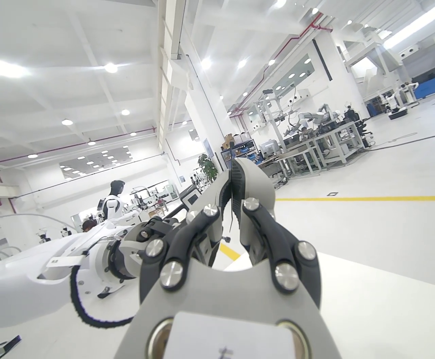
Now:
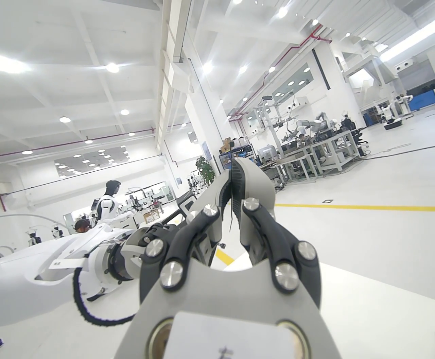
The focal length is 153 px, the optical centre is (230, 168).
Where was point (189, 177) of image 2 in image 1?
[192, 175]
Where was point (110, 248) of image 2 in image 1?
[110, 244]
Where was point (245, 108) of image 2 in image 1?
[245, 103]
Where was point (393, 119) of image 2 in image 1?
[398, 109]
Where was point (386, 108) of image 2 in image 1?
[390, 97]
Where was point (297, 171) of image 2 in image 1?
[301, 165]
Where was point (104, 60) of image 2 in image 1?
[102, 60]
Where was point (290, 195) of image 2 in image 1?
[294, 190]
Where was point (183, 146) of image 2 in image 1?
[185, 144]
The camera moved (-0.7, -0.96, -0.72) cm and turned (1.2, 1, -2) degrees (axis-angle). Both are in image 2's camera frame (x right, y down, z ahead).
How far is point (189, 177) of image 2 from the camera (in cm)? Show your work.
Same point in image 1: (192, 175)
Lens distortion: small
Corrected for the turn = (192, 175) rotated by (-1.2, -1, 2) degrees = (189, 177)
Disparity in x = 189 - 189 = 0 px, too small to triangulate
Estimated depth ≈ 635.5 cm
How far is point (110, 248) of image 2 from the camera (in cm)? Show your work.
Same point in image 1: (110, 244)
Lens distortion: small
Corrected for the turn = (110, 244) rotated by (-1.2, -1, 2) degrees = (102, 245)
Disparity in x = 102 - 110 = -8 px, too small to triangulate
Estimated depth ≈ 21.7 cm
